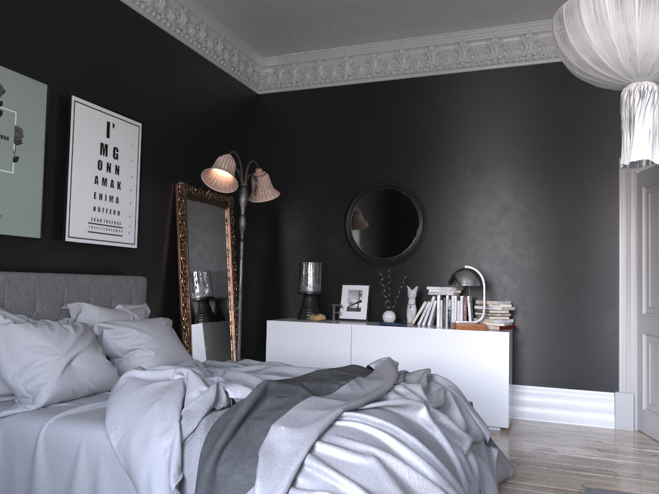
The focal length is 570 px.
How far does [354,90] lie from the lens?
6394 millimetres

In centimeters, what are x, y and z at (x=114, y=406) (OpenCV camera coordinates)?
(-103, 71, 273)

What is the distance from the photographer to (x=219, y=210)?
595cm

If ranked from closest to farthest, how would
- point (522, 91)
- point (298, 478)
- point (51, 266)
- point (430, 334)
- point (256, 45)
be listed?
point (298, 478) → point (51, 266) → point (430, 334) → point (522, 91) → point (256, 45)

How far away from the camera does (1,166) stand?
3.57 m

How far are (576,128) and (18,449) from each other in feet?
17.3

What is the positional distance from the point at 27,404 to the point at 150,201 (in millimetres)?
2402

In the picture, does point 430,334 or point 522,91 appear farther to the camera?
point 522,91

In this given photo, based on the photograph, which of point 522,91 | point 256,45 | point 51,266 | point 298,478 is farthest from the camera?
point 256,45

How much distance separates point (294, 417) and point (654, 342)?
3.89 metres

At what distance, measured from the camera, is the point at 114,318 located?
13.3 ft

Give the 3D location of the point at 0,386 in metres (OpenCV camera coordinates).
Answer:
(-1.80, 0.70, 3.12)

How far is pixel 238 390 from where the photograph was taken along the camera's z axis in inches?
112

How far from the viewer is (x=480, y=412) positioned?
16.7 feet

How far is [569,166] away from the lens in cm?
556

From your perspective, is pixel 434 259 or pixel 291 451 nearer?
pixel 291 451

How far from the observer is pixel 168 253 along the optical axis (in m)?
5.23

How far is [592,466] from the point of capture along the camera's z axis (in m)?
4.13

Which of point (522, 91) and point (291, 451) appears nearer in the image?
point (291, 451)

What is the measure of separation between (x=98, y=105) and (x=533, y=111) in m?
4.04

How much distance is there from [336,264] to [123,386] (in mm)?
3711

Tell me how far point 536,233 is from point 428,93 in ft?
6.11

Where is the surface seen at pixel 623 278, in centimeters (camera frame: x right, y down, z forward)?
(273, 19, 531)
